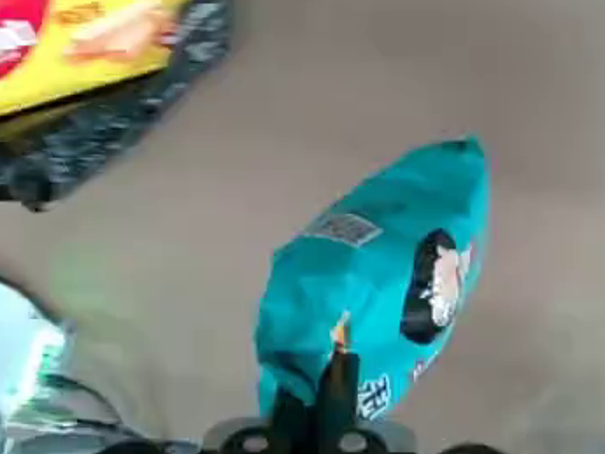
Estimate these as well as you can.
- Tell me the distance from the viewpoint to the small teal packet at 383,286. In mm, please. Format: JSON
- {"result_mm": 162}
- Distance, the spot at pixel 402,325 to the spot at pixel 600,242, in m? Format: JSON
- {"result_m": 0.64}
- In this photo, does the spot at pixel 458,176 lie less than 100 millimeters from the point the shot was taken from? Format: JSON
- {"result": false}
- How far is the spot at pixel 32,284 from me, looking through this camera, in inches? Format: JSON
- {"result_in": 27}
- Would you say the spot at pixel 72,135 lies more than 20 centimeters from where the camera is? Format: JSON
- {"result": true}
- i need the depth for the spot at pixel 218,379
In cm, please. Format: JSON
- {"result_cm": 82}
